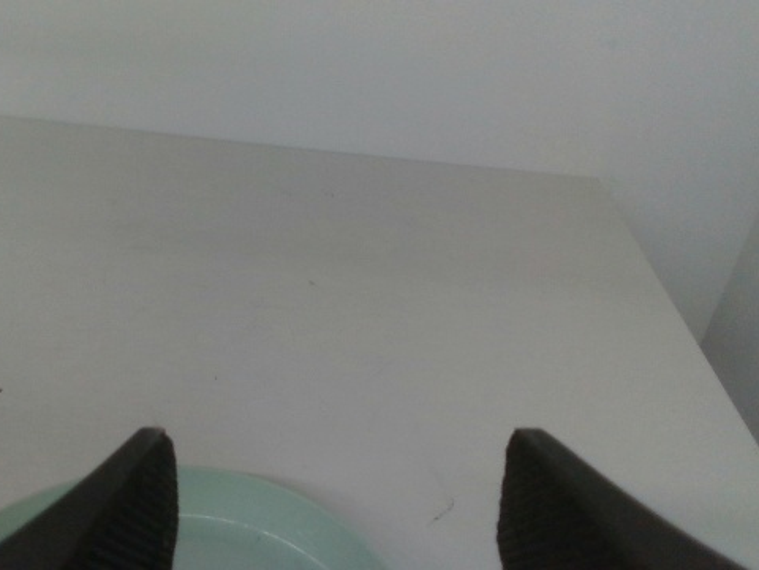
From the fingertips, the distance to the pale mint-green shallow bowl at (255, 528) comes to 0.17 m.
